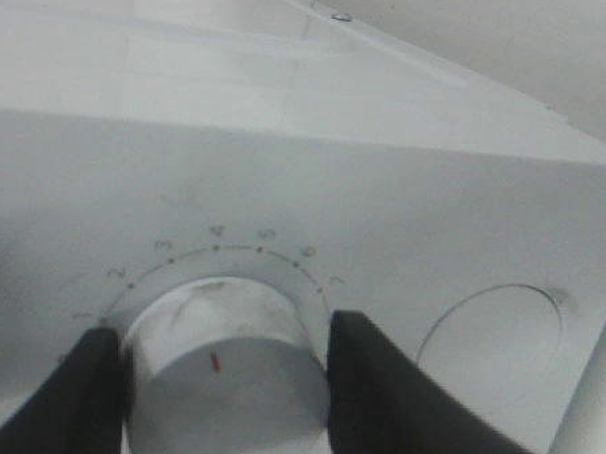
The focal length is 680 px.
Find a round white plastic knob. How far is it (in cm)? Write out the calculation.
Position in the image: (231, 400)
Edges: (127, 422), (307, 335)
Size in the image = √((307 - 127)² + (422 - 335)²) = 200 px
Real size ≈ 3.3 cm
Distance from the camera = focal length × real size / size in the image = 680 × 3.3 / 200 = 11.2 cm
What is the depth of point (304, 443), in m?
0.117
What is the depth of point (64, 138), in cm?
10.7
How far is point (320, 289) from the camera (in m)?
0.128
